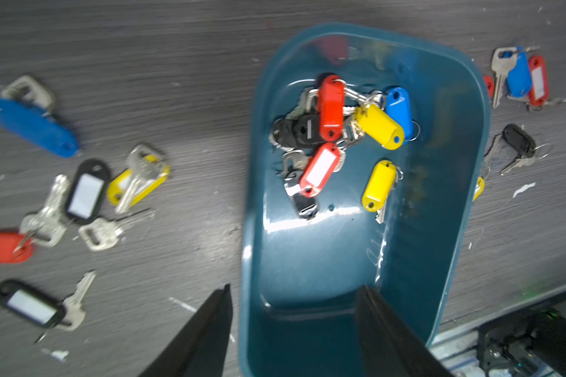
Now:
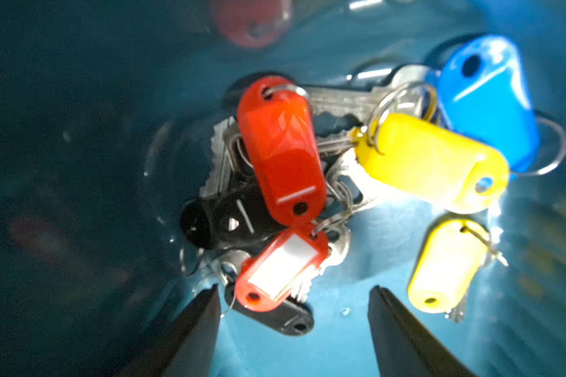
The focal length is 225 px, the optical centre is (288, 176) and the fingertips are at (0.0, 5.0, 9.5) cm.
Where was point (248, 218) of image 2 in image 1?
[310, 130]
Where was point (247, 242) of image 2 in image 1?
[304, 146]
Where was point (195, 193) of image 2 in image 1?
[284, 115]
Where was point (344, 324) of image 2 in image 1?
[330, 213]
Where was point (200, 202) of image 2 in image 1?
[285, 120]
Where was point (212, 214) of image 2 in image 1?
[292, 125]
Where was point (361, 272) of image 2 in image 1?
[343, 184]
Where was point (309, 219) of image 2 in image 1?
[334, 140]
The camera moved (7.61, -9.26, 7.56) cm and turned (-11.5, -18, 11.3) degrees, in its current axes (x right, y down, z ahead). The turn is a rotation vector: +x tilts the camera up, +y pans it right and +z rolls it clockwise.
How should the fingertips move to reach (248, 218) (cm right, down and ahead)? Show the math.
Match in image 1: (310, 130)
Lens distortion: small
Without the rotation = (310, 130) rotated by (11.5, 18, -11.3) degrees = (374, 62)
Parallax in y = 62 - 218 = -156 px
Pixels from centre = 62 - 176 = -114 px
Depth = (focal length · move down - pixels from centre · move ahead) / parallax = (225 · (-9.26) - (-114) · 7.56) / (-156) = (-2083.5 - (-861.84)) / (-156) = -1221.66 / (-156) = 7.8 cm
Right of the camera = (x - centre x) · depth / focal length = (248 - 288) · 7.8 / 225 = -1.4 cm
Down from the camera = (y - centre y) · depth / focal length = (218 - 176) · 7.8 / 225 = 1.5 cm
Offset = (right, down, depth) - fingertips = (-1.4, 1.5, 7.8) - (0.0, 5.0, 9.5) = (-1.4, -3.5, -1.7) cm
Between the fingers? no
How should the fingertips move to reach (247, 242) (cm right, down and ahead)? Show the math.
Match in image 1: (304, 146)
Lens distortion: small
Without the rotation = (304, 146) rotated by (11.5, 18, -11.3) degrees = (370, 83)
Parallax in y = 83 - 242 = -159 px
Pixels from centre = 83 - 176 = -93 px
Depth = (focal length · move down - pixels from centre · move ahead) / parallax = (225 · (-9.26) - (-93) · 7.56) / (-159) = (-2083.5 - (-703.08)) / (-159) = -1380.42 / (-159) = 8.7 cm
Right of the camera = (x - centre x) · depth / focal length = (247 - 288) · 8.7 / 225 = -1.6 cm
Down from the camera = (y - centre y) · depth / focal length = (242 - 176) · 8.7 / 225 = 2.6 cm
Offset = (right, down, depth) - fingertips = (-1.6, 2.6, 8.7) - (0.0, 5.0, 9.5) = (-1.6, -2.4, -0.8) cm
Between the fingers? no
